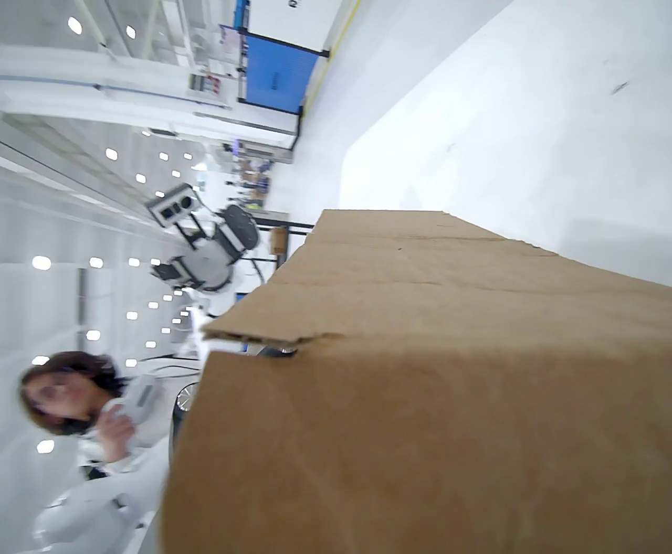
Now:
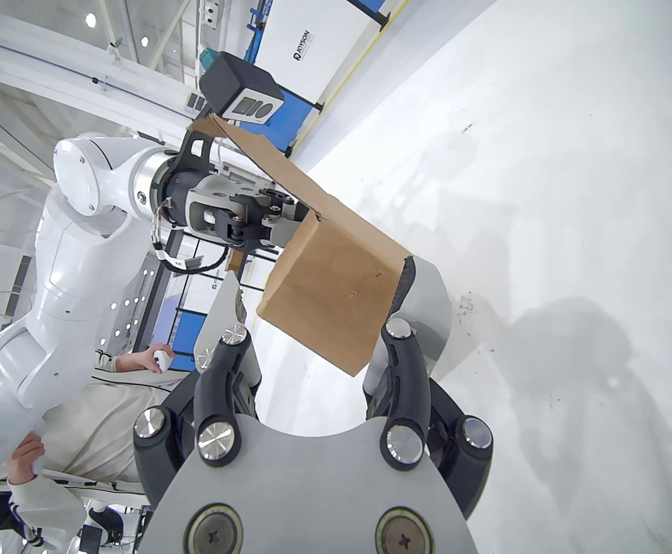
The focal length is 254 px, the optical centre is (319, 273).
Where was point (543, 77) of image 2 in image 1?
out of view
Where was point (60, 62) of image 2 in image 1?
[59, 76]
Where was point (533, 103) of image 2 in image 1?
out of view
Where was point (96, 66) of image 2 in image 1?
[94, 71]
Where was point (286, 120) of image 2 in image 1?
[293, 76]
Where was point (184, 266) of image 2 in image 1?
moved
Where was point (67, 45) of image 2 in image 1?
[60, 57]
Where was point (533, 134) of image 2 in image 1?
out of view
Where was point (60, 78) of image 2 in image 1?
[64, 93]
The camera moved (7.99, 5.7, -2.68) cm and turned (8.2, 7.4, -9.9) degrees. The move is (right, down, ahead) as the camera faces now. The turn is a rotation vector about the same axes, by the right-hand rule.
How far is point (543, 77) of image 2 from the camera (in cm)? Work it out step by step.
Match in image 1: out of view, so can't triangulate
Depth ≈ 16.6 cm
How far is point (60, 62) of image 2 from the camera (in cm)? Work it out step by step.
Match in image 1: (59, 76)
Lens distortion: too large to triangulate
Depth ≈ 254.7 cm
